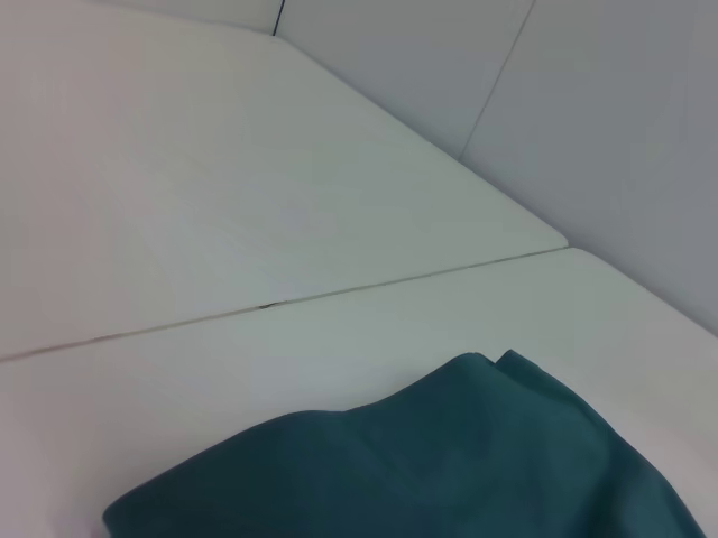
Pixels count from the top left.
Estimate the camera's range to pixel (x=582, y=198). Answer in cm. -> 79.7
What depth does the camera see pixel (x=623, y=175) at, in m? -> 0.761
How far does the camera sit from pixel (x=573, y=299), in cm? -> 64.7
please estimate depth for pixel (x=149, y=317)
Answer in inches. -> 15.4
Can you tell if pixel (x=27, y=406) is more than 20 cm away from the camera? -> Yes
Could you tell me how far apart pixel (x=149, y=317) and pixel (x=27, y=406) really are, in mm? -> 94
